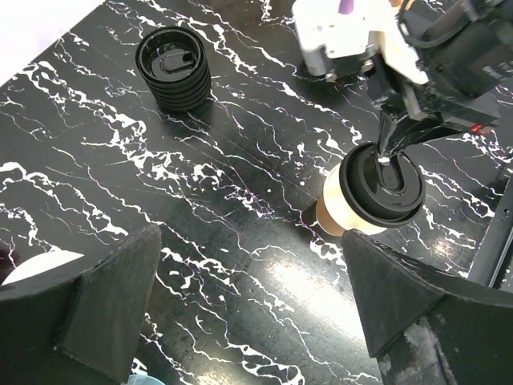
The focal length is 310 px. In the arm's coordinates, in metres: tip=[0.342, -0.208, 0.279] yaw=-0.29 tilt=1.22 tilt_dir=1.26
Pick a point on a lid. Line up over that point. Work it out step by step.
Lid: at (385, 196)
Going straight down, the gripper lands at: (242, 282)
Gap right in the picture ≈ 0.127 m
Gap up in the picture ≈ 0.066 m
Picture right, in the arm's axes = (cos(yaw), sin(yaw)) = (cos(-0.29), sin(-0.29)) = (0.958, -0.286)
Picture up, in the arm's axes = (-sin(yaw), cos(yaw)) = (0.286, 0.958)
Move = gap right × picture right + gap up × picture up = 0.127 × (0.958, -0.286) + 0.066 × (0.286, 0.958) = (0.141, 0.027) m
New position = tip + move = (0.342, -0.208) + (0.141, 0.027) = (0.483, -0.181) m
Length of the move = √(0.141² + 0.027²) = 0.144 m
Lined up before the move (within 0.02 m)? 0.144 ≥ 0.02, so no
